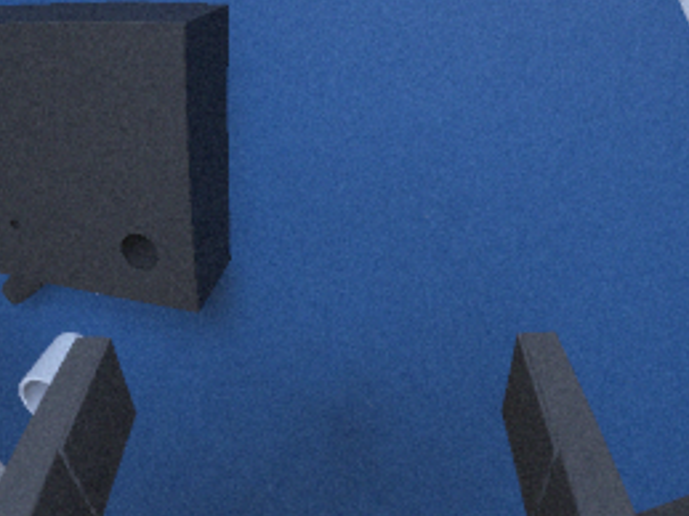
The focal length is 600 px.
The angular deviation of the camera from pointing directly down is 33 degrees.
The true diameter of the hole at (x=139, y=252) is 2cm.
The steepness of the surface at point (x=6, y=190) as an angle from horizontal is 0 degrees.
